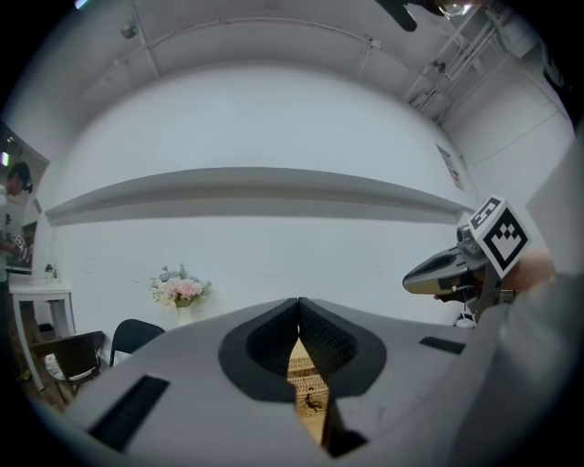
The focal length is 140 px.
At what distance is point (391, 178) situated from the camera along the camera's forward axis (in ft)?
2.109

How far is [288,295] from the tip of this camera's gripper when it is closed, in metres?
0.534

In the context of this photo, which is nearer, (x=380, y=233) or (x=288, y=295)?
(x=288, y=295)

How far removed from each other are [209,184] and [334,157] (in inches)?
24.78

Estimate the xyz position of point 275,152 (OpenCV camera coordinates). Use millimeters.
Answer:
(-84, -344, 546)

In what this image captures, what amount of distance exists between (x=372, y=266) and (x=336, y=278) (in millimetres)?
236

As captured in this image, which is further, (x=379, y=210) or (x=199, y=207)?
(x=379, y=210)

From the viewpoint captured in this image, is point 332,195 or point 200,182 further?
point 332,195

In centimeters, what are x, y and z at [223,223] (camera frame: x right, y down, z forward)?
(-34.1, -4.3, 61.5)

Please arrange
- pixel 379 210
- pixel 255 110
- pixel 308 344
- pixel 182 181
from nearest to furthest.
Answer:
pixel 308 344 < pixel 182 181 < pixel 255 110 < pixel 379 210

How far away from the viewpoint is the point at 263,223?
2.123 feet

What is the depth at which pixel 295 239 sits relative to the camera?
65.5 centimetres

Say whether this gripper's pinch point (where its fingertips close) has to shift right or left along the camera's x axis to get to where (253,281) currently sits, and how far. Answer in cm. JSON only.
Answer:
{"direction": "left", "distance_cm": 19.1}

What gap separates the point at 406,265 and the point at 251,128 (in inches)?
47.00

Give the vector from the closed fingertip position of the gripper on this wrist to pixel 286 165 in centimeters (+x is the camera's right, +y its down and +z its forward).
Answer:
(-4.3, -33.1, 43.1)

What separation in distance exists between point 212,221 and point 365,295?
2.848ft

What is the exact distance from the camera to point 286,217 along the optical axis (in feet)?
2.209

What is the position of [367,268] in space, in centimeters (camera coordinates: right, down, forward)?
(39.4, 19.9, 68.2)

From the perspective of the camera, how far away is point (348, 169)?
0.594 metres

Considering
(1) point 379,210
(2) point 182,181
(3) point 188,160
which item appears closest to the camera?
(3) point 188,160

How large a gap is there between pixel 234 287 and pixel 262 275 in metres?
0.140

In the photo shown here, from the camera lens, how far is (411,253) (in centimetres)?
76.3

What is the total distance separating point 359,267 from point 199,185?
3.059ft

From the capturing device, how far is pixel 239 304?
54.4cm

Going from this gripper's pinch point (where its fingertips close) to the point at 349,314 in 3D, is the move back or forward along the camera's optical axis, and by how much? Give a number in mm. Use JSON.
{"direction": "back", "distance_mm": 30}

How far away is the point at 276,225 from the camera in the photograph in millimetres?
655

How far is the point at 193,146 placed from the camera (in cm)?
49.6
